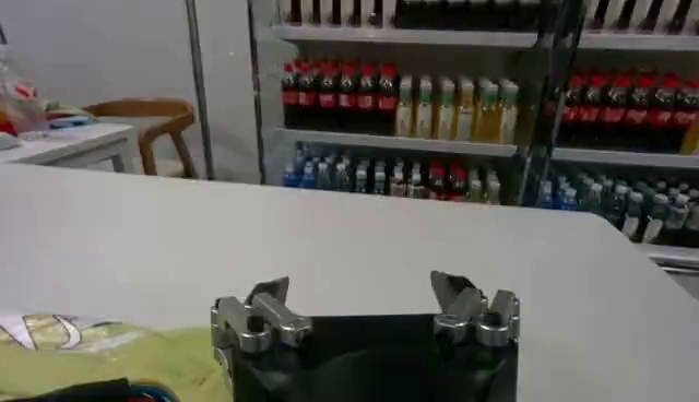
> Give me the direct distance from point 591,79 to the T-shirt at 99,351.
roughly 4.8 ft
> I want to know how far point 226,166 is from point 137,27.
roughly 2.8 ft
> Depth to the T-shirt at 99,351, please.
roughly 1.0 ft
> Along the viewing direction, how far away is point 591,79?
roughly 3.9 ft
> Along the viewing direction, how far away is point 665,95?
roughly 3.8 ft
> Work out how far point 247,33 is from the camera's viewpoint.
roughly 6.0 ft
> Along the viewing direction, how far away is point 137,27?
roughly 6.3 ft
